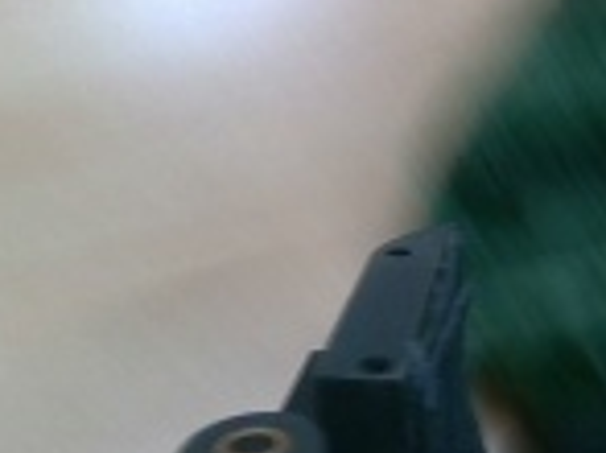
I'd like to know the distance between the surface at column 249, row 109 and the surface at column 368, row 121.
1.9 cm

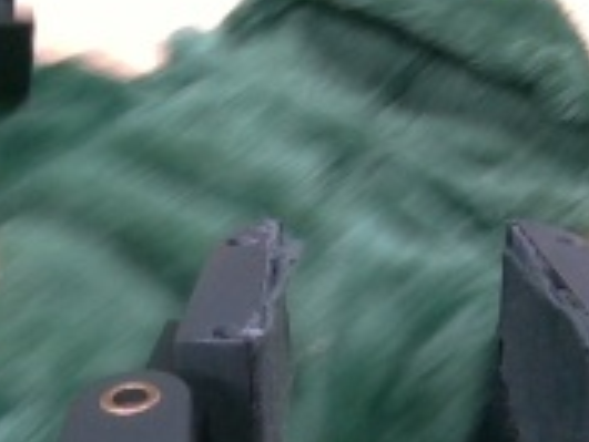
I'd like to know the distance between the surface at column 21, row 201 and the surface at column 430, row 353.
11.1 cm

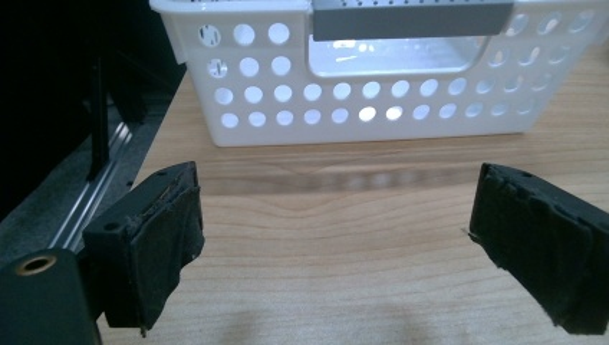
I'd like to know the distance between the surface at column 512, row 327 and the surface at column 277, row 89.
14.0 cm

